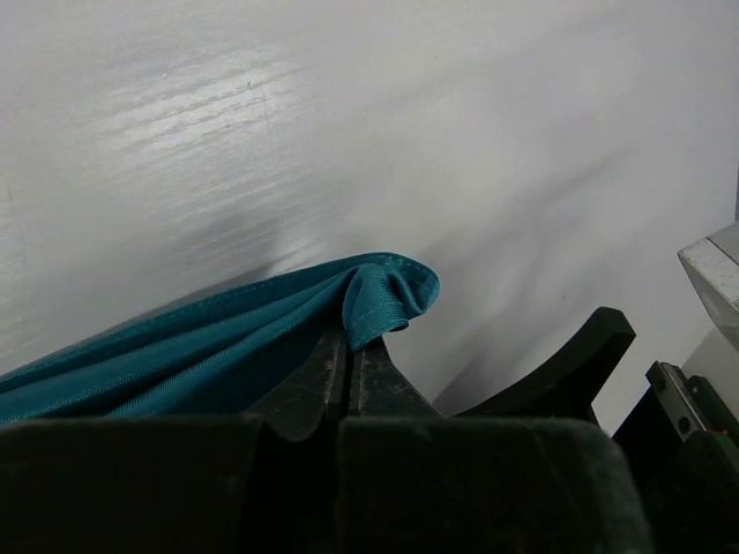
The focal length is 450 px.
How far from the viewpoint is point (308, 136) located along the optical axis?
0.169 meters

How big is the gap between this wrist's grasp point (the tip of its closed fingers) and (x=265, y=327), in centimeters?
3.2

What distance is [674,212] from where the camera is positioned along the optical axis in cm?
36.9

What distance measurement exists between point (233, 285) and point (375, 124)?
87 mm

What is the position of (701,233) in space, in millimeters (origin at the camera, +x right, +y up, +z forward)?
(303, 46, 412)

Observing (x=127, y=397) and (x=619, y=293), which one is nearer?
(x=127, y=397)

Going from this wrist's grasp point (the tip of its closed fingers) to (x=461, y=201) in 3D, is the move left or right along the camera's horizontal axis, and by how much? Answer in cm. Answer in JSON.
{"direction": "right", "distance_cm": 4.9}

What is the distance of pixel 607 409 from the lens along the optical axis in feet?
1.212

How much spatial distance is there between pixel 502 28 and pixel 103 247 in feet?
0.654

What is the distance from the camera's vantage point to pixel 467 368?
9.89 inches

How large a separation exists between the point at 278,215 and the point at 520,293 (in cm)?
15.9

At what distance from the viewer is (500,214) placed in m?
0.242

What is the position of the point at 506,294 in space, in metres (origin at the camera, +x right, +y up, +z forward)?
(0.076, -0.007, 0.259)

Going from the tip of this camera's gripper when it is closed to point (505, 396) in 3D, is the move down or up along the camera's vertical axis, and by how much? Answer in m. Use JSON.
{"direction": "down", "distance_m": 0.038}

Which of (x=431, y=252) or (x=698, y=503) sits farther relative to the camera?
(x=431, y=252)

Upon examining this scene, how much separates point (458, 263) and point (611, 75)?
164 mm

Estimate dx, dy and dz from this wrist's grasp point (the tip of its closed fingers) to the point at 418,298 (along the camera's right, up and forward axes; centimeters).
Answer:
(2.1, 1.1, 0.2)

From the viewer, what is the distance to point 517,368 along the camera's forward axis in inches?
11.05

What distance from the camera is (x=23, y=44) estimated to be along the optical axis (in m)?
0.118

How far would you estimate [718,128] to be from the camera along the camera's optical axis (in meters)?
0.386

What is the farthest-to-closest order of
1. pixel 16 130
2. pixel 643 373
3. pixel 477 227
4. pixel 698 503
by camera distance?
pixel 643 373 → pixel 477 227 → pixel 698 503 → pixel 16 130

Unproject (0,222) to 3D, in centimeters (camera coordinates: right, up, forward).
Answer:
(-10.2, 1.7, 12.2)

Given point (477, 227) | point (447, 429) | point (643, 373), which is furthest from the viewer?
point (643, 373)

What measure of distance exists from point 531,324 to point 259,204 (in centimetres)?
18.9

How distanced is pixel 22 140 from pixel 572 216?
273 mm

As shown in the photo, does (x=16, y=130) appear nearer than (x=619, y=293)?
Yes

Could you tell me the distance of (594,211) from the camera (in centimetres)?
29.6
